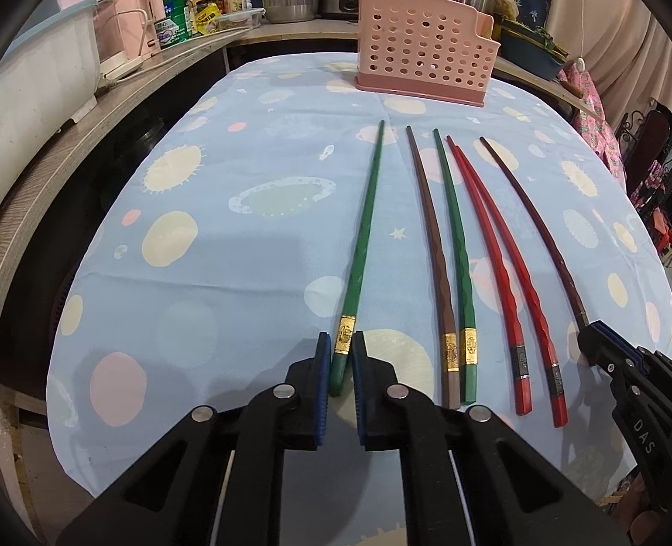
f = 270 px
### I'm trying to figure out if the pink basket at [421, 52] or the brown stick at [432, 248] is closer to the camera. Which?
The brown stick

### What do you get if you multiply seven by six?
Seven times six is forty-two.

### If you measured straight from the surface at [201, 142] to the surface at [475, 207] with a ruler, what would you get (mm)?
256 mm

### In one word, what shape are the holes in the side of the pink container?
Round

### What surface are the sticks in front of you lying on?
A light blue patterned tablecloth

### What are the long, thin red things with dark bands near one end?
They look like a pair of red chopsticks.

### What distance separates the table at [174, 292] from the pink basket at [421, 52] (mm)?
353 mm

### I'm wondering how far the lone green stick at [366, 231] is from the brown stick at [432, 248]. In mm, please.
41 mm

